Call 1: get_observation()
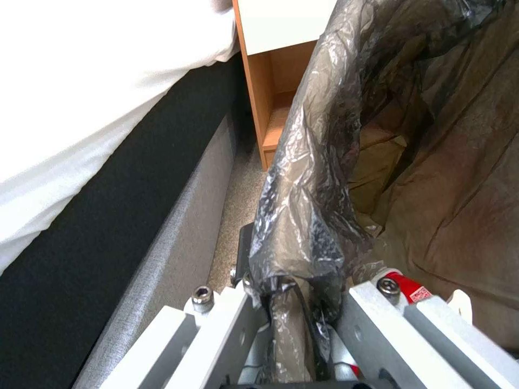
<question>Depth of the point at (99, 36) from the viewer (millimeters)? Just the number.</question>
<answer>283</answer>
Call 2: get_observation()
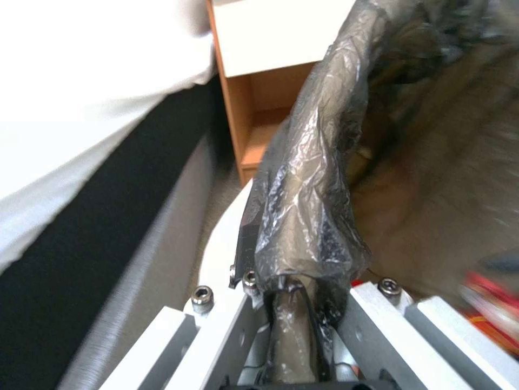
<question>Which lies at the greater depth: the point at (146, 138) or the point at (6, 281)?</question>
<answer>point at (146, 138)</answer>
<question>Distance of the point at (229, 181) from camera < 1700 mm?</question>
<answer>Yes.</answer>
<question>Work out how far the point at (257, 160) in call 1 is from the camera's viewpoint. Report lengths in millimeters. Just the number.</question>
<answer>813</answer>
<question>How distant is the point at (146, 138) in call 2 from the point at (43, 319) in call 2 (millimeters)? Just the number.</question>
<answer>236</answer>
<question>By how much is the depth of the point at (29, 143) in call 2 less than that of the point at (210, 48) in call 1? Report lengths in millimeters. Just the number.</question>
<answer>266</answer>
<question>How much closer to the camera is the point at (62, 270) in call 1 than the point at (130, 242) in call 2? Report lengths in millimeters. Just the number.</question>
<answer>137</answer>
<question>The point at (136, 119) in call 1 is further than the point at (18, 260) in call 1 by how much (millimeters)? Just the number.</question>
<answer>117</answer>
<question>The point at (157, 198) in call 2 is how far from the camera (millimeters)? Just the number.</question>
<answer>452</answer>
